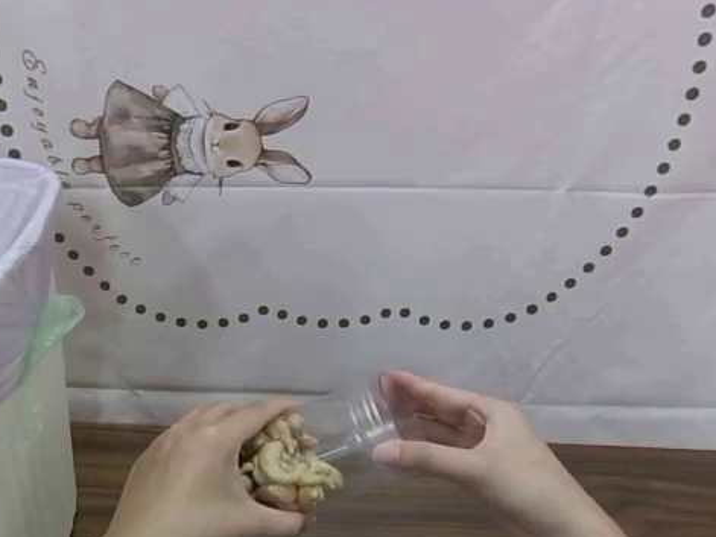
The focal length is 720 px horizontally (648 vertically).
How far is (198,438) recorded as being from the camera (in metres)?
0.36

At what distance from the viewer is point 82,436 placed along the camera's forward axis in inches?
22.97

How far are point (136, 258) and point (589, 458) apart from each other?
1.388 ft

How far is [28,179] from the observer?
1.300 feet

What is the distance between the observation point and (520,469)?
34.8 centimetres

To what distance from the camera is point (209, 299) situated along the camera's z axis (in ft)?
1.90

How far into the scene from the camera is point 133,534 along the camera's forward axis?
1.070ft

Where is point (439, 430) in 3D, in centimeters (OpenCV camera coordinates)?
(4.6, 10.5, 41.8)

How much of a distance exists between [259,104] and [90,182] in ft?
0.46

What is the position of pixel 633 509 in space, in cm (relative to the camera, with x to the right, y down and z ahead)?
(21.4, 21.0, 57.9)

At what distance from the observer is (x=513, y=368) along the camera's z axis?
61.6 centimetres

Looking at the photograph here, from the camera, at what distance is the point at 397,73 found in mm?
525

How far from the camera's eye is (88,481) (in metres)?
0.54

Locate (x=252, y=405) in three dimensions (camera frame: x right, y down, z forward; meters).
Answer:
(-0.060, 0.087, 0.401)
